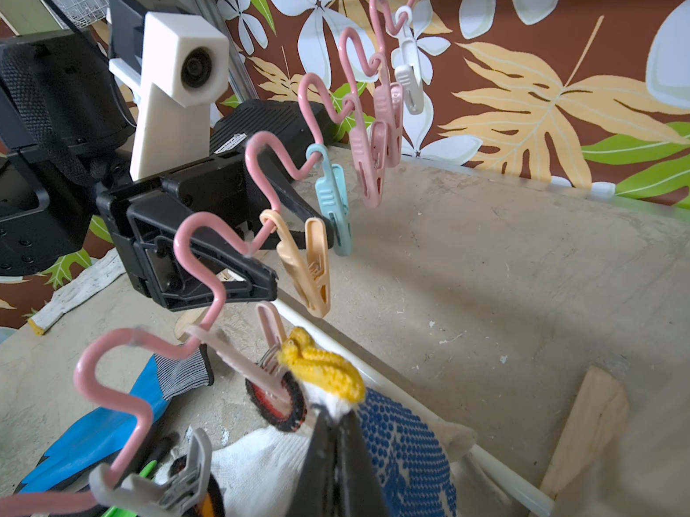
Input: So how far away from us is the surface at column 533, row 419 in this picture (cm)?
Output: Approx. 25.1 cm
Input: The surface at column 332, row 40 to the surface at column 429, row 87, how far (cm)?
Output: Approx. 18.9 cm
Input: Estimate depth: the surface at column 171, row 182. I need it in cm.
Output: Approx. 16.3 cm
Input: Depth-wise, the surface at column 420, row 201 or the surface at column 529, row 309: which comes first?
Output: The surface at column 529, row 309
Input: How far back from the lens is the surface at column 429, row 87 (cm)?
Output: Approx. 44.6 cm
Input: distance camera the surface at column 101, row 284
I need it in cm.
Output: Approx. 54.0 cm
Input: What is the distance between the camera and the surface at column 332, row 40 (cm)?
Output: Approx. 49.9 cm
